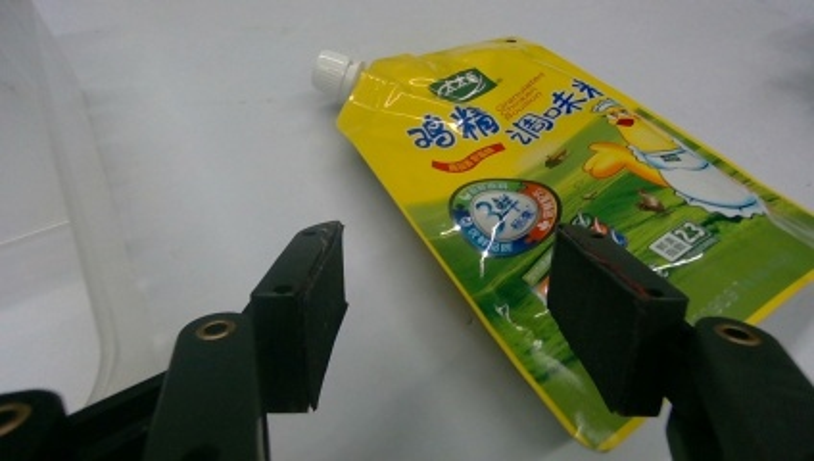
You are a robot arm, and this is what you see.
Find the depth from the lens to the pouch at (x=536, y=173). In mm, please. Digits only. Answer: 169
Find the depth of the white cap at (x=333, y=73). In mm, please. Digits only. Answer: 200
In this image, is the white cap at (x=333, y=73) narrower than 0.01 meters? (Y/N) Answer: N.
